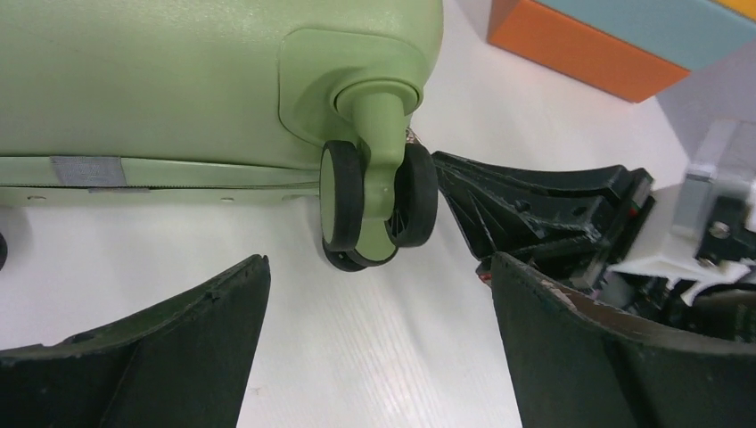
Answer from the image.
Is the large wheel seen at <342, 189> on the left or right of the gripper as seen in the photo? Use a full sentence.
Compared with the jaws, the large wheel seen at <342, 189> is off to the left.
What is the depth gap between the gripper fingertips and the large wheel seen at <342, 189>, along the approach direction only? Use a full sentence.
The forward offset of the large wheel seen at <342, 189> from the gripper's fingertips along the gripper's axis is 3.6 centimetres.
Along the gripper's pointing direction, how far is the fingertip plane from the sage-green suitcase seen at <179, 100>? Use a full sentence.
The forward offset of the sage-green suitcase from the gripper's fingertips along the gripper's axis is 6.3 centimetres.
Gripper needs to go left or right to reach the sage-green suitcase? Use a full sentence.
To grasp the sage-green suitcase, the jaws have to slide left.
